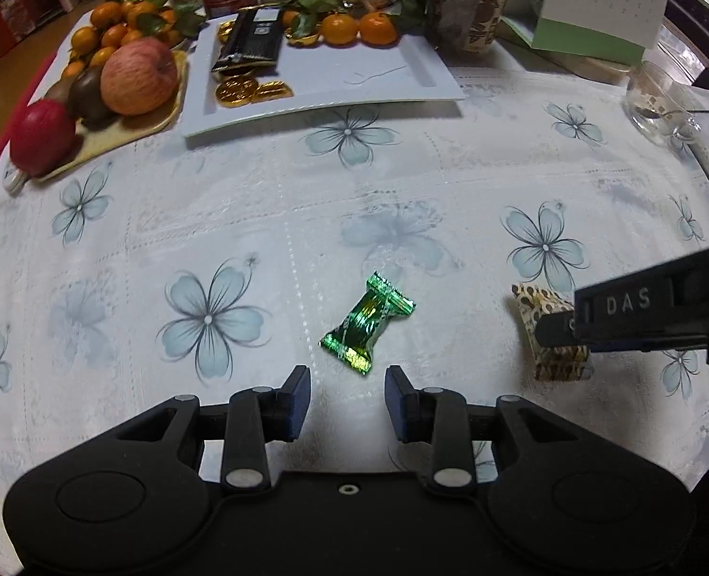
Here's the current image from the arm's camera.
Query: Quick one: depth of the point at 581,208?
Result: 26.6 centimeters
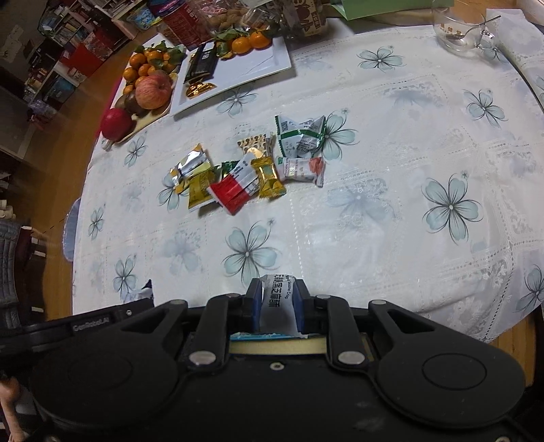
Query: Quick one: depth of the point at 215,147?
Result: 39.1 centimeters
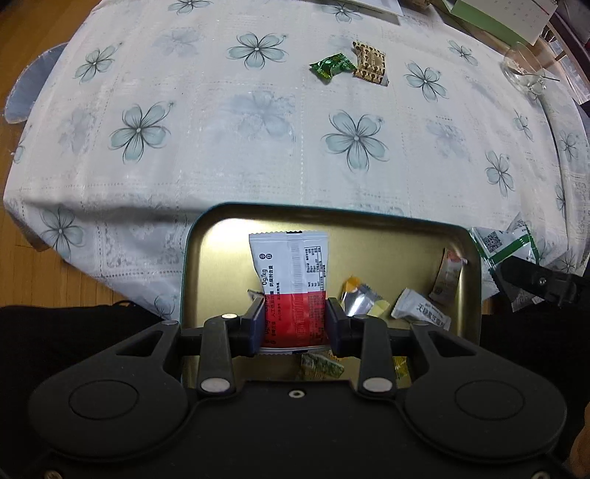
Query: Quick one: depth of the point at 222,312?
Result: 24.9 centimeters
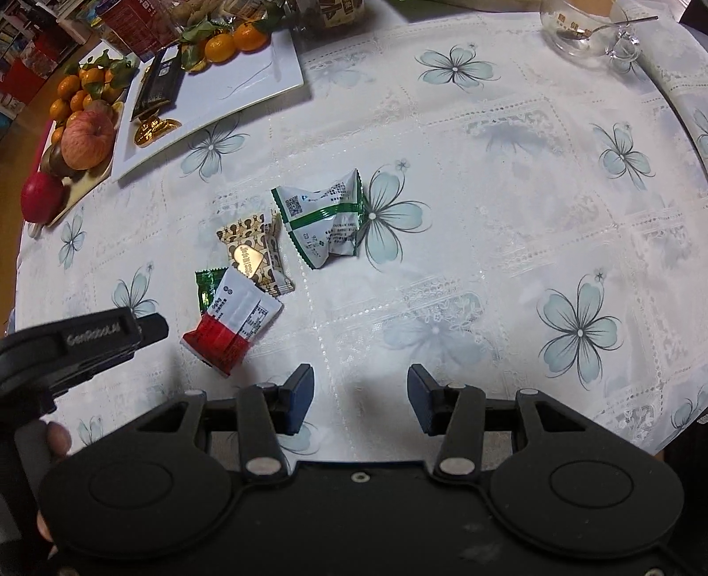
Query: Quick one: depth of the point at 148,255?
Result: 28.2 centimeters
